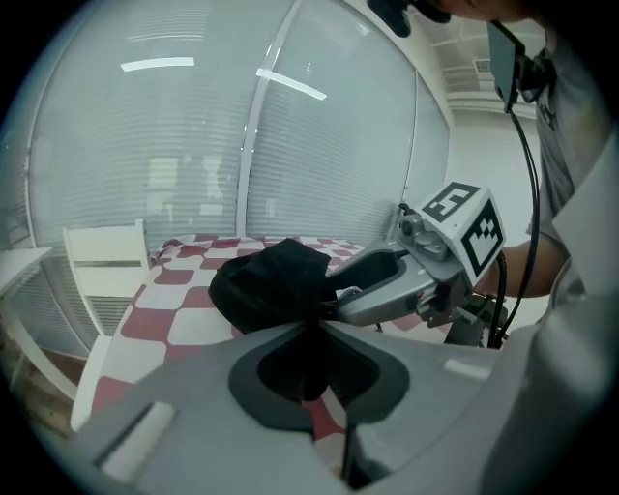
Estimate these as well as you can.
Depth to pixel (378, 214), please. (Unit: mm) 913
depth of pixel (372, 153)
(Unit: mm) 704
Is pixel (329, 208) out past 1500 mm from the camera? Write 1 for yes and 0 for no. 0
What's the depth of pixel (328, 159) in this frame in mm? 602
How much distance separates the camera from pixel (365, 140) in mm? 650
Need depth of pixel (252, 252) from the camera. (Unit: mm) 443
What distance separates pixel (204, 303) from the camera in mm? 210
